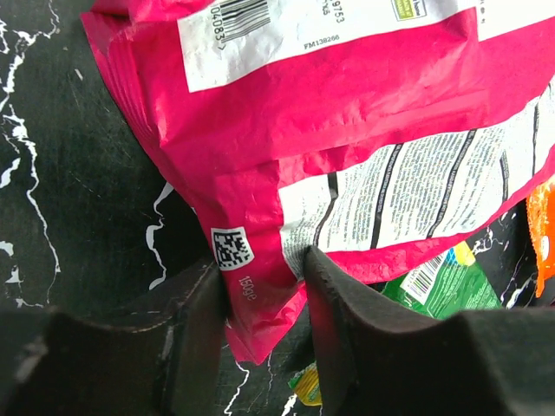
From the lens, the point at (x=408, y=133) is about 113mm away.
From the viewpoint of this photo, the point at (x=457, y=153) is 127mm away.
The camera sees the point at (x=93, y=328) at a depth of 41mm.
